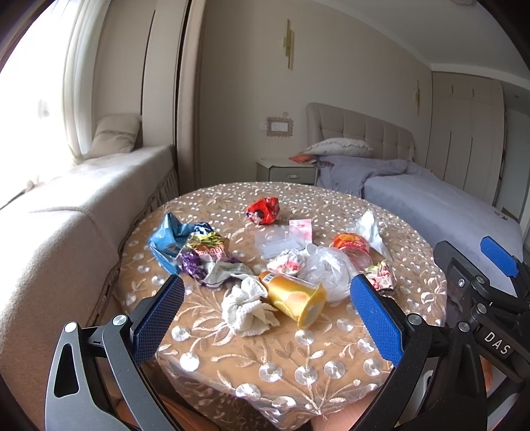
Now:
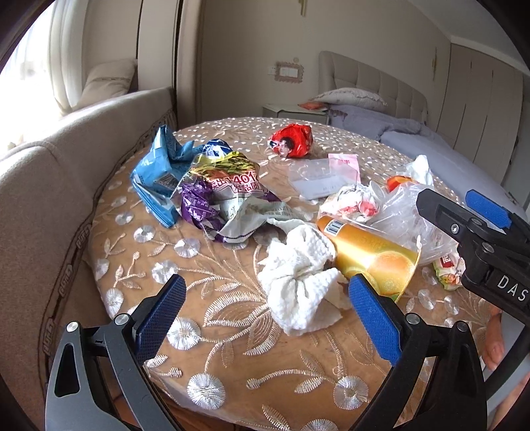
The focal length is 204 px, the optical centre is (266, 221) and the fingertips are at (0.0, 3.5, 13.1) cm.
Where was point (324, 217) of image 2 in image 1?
[265, 272]
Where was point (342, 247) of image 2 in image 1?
[272, 289]
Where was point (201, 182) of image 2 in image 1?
[192, 252]
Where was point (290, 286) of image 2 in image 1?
[233, 308]
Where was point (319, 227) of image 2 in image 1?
[260, 278]
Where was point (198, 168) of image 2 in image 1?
[191, 243]
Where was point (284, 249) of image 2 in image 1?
[237, 290]
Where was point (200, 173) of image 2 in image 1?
[192, 247]
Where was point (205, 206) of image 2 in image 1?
[195, 266]
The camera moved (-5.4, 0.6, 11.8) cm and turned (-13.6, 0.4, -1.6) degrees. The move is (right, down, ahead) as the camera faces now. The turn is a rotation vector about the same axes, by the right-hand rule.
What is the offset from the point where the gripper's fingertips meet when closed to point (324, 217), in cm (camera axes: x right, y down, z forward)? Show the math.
Match in image 1: (265, 272)
Lens distortion: small
Corrected for the turn = (265, 272) rotated by (13.6, -0.4, 1.6) degrees = (263, 222)
Disparity in x = 263 - 324 = -61 px
Pixels from centre = 263 - 266 = -3 px
Depth = (focal length * move right - pixels from centre * move ahead) / disparity = (204 * (-5.4) - (-3) * 11.8) / (-61) = (-1101.6 - (-35.4)) / (-61) = -1066.2 / (-61) = 17.5 cm
Right of the camera: about 5.1 cm
Down from the camera: about -0.4 cm
From the fingertips = (right, down, depth) - fingertips = (5.1, -0.4, 17.5) - (0.0, 3.5, 13.1) = (5.1, -3.9, 4.4) cm
Would the fingertips close on that exact spot? no
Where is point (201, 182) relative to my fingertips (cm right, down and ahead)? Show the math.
Match in image 1: (192, 252)
Lens distortion: too large to triangulate
Estimated depth: about 15.4 cm
Right of the camera: about -5.2 cm
Down from the camera: about -3.1 cm
From the fingertips = (right, down, depth) - fingertips = (-5.2, -3.1, 15.4) - (0.0, 3.5, 13.1) = (-5.2, -6.6, 2.3) cm
Would the fingertips close on that exact spot? no
